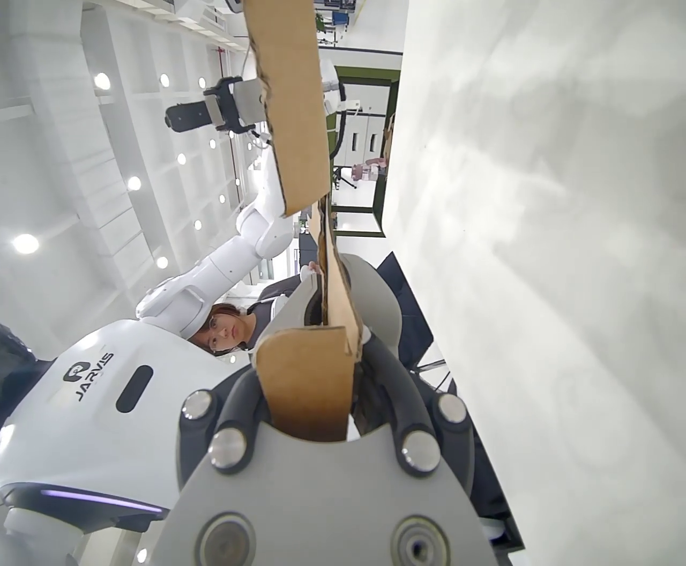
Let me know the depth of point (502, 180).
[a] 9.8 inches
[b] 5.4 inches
a

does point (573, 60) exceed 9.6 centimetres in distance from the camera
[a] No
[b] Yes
b

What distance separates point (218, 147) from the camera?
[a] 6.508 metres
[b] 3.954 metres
a

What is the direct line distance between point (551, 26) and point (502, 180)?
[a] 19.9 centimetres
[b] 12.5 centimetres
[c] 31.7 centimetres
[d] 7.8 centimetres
b

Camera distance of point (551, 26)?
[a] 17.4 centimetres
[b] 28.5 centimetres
a

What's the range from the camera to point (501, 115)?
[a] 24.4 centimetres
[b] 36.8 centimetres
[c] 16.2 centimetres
a

